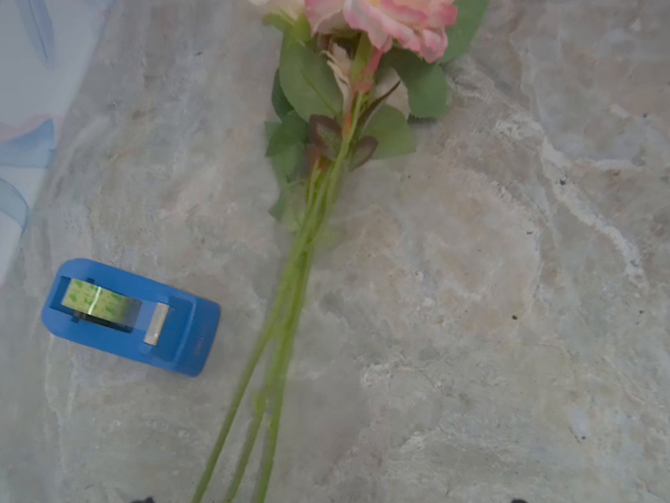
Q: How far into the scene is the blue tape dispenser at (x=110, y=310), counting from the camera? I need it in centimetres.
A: 24.5
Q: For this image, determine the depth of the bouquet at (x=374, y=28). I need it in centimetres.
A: 17.6
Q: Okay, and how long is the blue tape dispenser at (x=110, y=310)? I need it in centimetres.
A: 12.3
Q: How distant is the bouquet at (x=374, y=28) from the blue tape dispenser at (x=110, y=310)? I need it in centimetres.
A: 22.0
